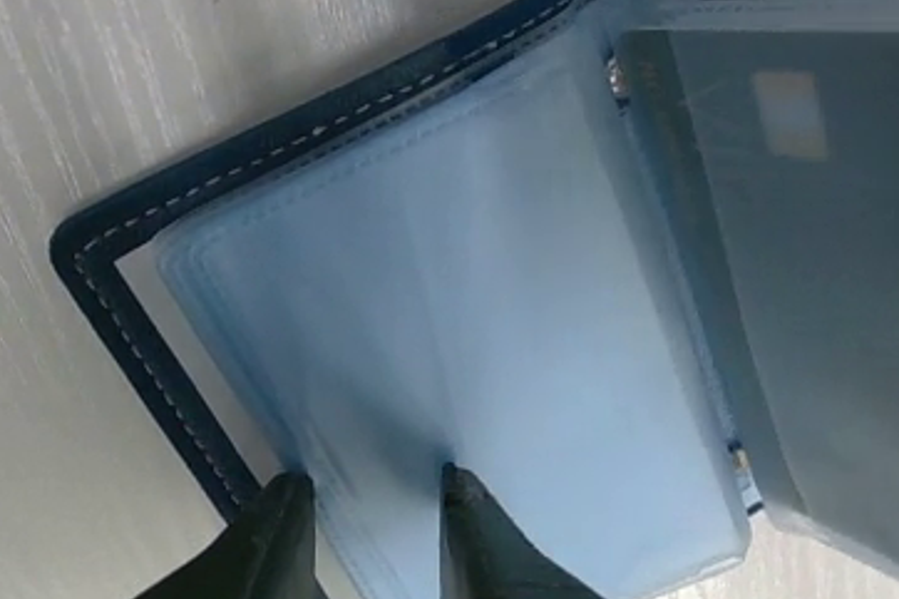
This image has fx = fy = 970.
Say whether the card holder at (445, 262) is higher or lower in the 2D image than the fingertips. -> higher
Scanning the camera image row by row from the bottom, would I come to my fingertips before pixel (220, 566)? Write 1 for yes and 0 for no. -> 0
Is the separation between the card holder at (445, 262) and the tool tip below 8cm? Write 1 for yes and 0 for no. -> 1
